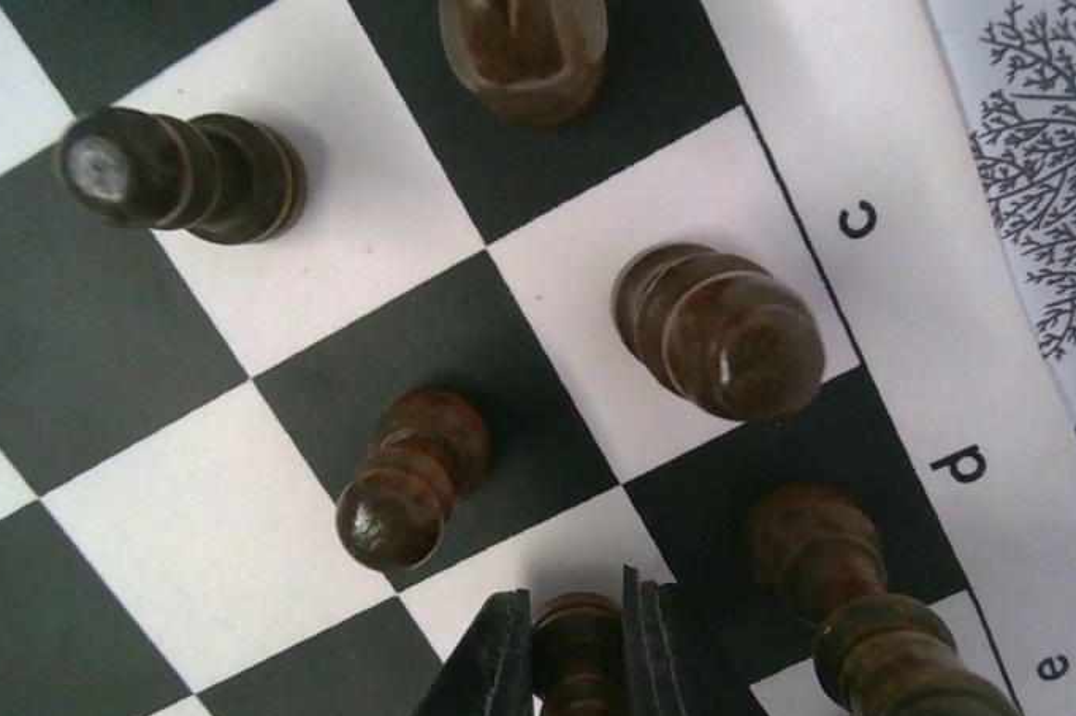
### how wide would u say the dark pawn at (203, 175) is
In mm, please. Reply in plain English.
To grasp the dark pawn at (203, 175), the gripper must open about 11 mm.

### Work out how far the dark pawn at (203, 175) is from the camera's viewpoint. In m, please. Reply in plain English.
From the viewpoint of this photo, the dark pawn at (203, 175) is 0.066 m away.

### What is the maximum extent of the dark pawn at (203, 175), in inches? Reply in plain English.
Lengthwise, the dark pawn at (203, 175) comes in at around 1.0 in.

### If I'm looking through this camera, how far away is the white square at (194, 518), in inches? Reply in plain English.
The depth of the white square at (194, 518) is 3.8 in.

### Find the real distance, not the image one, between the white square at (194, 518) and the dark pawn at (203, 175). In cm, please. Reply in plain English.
The segment joining the white square at (194, 518) and the dark pawn at (203, 175) has a length of 5.3 cm.

